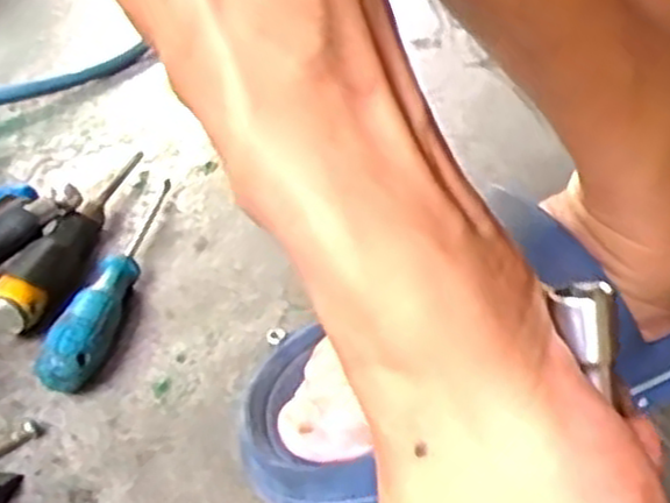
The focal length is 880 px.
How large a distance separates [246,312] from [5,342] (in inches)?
4.98

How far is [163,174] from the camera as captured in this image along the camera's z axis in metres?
0.608

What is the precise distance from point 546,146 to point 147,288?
0.274 meters

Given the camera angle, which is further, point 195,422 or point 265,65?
point 195,422

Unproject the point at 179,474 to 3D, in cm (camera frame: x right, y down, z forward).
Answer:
(-6.7, 9.6, 38.0)

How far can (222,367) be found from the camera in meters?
0.438

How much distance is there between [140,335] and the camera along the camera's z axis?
46.5cm

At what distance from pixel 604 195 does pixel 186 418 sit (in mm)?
212

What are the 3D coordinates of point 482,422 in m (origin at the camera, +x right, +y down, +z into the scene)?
(0.029, 0.033, 0.171)

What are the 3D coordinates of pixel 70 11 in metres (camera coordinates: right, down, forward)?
(-0.283, -0.257, 0.944)

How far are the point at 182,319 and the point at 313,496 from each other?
6.74 inches

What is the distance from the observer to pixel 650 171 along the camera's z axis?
12.20 inches

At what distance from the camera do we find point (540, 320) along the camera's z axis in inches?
7.47

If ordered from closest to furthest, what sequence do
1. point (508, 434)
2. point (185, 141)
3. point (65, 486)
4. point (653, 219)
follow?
point (508, 434), point (653, 219), point (65, 486), point (185, 141)

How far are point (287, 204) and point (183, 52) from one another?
1.65 inches

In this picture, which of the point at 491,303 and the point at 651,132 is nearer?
the point at 491,303

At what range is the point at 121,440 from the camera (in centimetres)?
40.2

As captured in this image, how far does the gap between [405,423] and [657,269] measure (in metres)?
0.198

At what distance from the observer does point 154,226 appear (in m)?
0.552

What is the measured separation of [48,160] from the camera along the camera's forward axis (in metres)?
0.642

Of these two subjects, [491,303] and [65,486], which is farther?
[65,486]

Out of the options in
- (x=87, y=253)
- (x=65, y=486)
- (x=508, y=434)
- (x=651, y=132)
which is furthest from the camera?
(x=87, y=253)

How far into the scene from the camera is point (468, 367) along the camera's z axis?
171 mm
